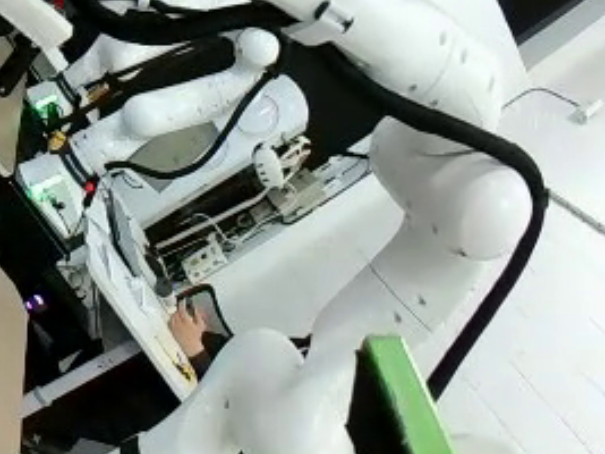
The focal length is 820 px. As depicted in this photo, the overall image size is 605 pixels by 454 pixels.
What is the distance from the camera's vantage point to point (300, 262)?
478.0 cm

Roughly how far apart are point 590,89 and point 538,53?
23.15 inches

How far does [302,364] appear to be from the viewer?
871mm

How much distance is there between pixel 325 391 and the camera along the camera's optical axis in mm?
830

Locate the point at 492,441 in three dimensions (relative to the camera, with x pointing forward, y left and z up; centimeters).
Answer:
(300.0, -73.7, -80.7)

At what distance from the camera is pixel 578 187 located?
3963mm

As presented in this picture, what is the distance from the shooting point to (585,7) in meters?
5.06

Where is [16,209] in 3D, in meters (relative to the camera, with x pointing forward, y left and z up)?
(1.870, 0.676, 0.034)

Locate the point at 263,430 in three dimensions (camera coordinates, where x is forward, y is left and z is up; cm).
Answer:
(84.6, 3.5, -21.2)

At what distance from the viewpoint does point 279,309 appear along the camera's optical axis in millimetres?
4475

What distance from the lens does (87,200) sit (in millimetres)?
2074

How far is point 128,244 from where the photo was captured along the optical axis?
2.54 m

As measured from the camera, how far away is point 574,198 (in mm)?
3925
